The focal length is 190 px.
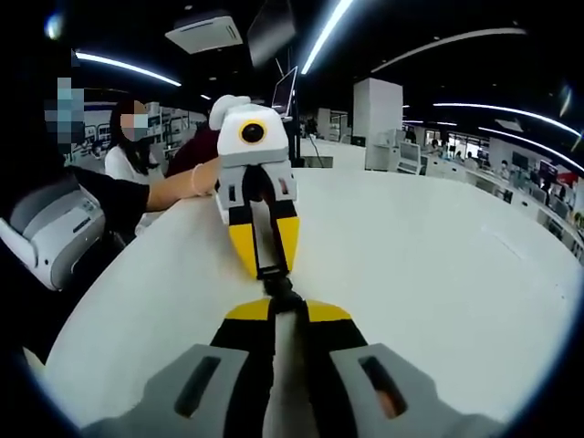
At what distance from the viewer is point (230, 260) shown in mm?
184

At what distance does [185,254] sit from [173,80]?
536.7 cm

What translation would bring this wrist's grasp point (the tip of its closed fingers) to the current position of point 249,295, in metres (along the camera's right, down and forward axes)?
(-0.044, 0.006, 0.015)

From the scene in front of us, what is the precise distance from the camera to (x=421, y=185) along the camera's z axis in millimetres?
494

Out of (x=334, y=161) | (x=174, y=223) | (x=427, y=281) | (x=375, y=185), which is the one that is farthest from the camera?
(x=334, y=161)

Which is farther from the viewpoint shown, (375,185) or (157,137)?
(157,137)

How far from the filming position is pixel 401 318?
4.44 inches

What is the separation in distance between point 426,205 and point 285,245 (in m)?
0.34

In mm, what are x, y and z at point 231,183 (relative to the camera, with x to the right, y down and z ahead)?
(-61, -35, 188)

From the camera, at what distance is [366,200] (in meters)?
0.35

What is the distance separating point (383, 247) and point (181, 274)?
0.22 meters

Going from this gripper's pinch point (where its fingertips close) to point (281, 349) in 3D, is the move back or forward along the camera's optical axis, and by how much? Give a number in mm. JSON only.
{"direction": "back", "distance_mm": 28}

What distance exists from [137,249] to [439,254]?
1.243 ft

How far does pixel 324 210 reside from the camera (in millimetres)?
304

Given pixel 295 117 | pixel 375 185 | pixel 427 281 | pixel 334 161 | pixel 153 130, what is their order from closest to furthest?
1. pixel 427 281
2. pixel 375 185
3. pixel 295 117
4. pixel 334 161
5. pixel 153 130

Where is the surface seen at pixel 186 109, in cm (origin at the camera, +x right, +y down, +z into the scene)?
(-322.3, -336.3, 463.0)

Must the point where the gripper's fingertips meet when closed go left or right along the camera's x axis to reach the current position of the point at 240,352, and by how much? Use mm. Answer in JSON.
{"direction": "left", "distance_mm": 30}

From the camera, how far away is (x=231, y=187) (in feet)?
0.62

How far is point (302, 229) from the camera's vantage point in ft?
0.80

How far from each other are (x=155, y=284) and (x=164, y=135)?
5858 millimetres

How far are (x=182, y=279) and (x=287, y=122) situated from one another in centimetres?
78.0

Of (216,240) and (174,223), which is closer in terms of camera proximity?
(216,240)

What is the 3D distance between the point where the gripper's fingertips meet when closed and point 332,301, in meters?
0.02

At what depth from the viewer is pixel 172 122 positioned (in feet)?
14.27

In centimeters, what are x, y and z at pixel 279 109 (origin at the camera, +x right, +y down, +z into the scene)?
(-5.3, -51.9, 80.7)

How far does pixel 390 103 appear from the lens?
378.2cm

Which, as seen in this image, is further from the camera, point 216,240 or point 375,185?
point 375,185
